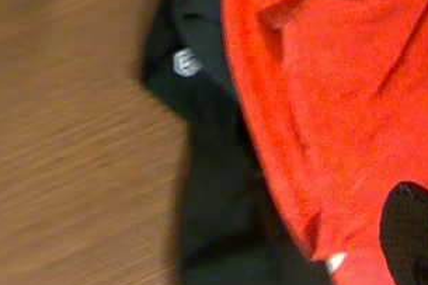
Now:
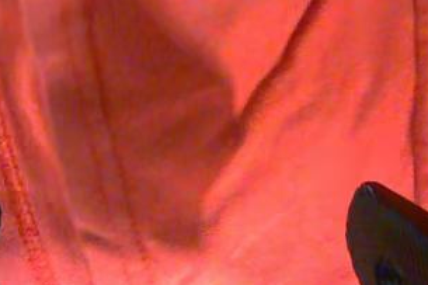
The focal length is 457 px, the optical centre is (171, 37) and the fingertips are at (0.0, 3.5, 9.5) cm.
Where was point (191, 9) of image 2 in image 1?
[351, 35]
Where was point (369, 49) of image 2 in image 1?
out of view
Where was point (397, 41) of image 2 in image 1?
out of view
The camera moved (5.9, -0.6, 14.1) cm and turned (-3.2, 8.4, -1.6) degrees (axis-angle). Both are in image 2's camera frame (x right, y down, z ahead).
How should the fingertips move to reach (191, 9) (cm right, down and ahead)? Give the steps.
Match in image 1: (351, 35)
Lens distortion: small
Without the rotation = (351, 35) rotated by (3.2, -8.4, 1.6) degrees = (278, 14)
Parallax in x = 278 - 191 = 87 px
Pixels from centre = 278 - 171 = 107 px
Depth = (focal length * move right - pixels from centre * move ahead) / parallax = (457 * 5.9 - 107 * 14.1) / 87 = (2696.3 - 1508.7) / 87 = 1187.6 / 87 = 13.7 cm
Right of the camera = (x - centre x) * depth / focal length = (191 - 171) * 13.7 / 457 = 0.6 cm
Down from the camera = (y - centre y) * depth / focal length = (9 - 37) * 13.7 / 457 = -0.8 cm
From the fingertips = (right, down, depth) - fingertips = (0.6, -0.8, 13.7) - (0.0, 3.5, 9.5) = (0.6, -4.3, 4.2) cm
Between the fingers? no
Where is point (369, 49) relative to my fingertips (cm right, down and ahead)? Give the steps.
Match in image 1: out of view, so can't triangulate
Depth by eye ≈ 15.1 cm
Right of the camera = (x - centre x) * depth / focal length = (369 - 171) * 15.1 / 457 = 6.5 cm
Down from the camera = (y - centre y) * depth / focal length = (49 - 37) * 15.1 / 457 = 0.4 cm
From the fingertips = (right, down, depth) - fingertips = (6.5, 0.4, 15.1) - (0.0, 3.5, 9.5) = (6.5, -3.1, 5.6) cm
Between the fingers? no
